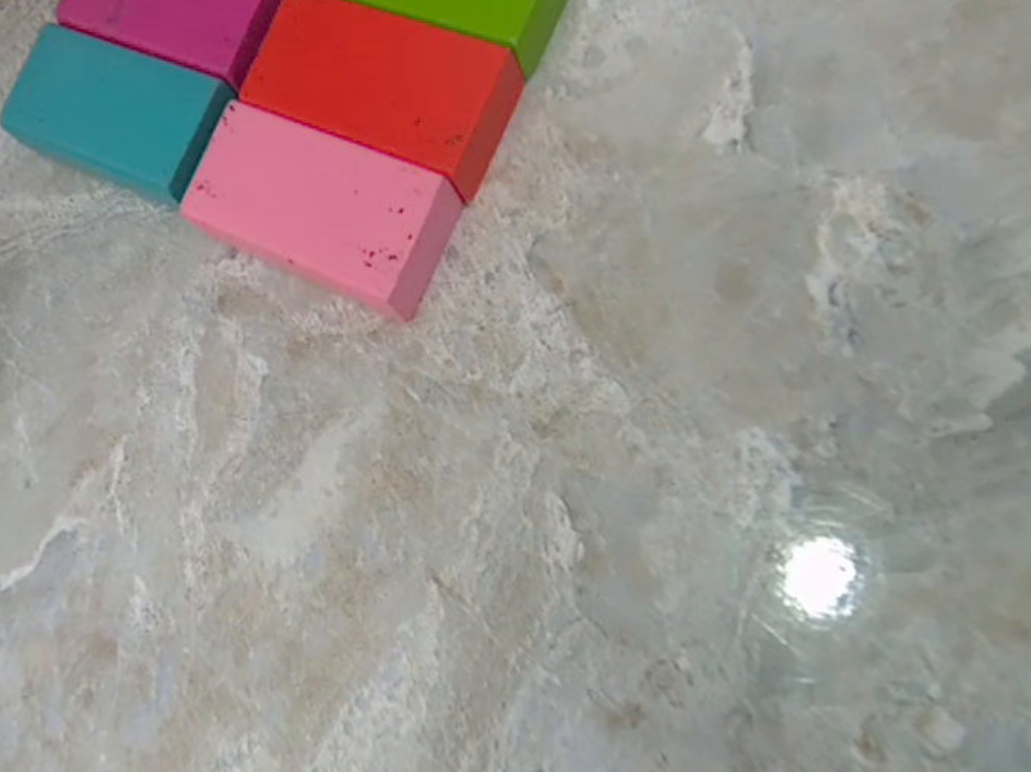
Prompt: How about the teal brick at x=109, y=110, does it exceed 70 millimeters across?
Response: No.

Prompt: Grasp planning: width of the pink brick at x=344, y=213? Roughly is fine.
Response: Approx. 30 millimeters.

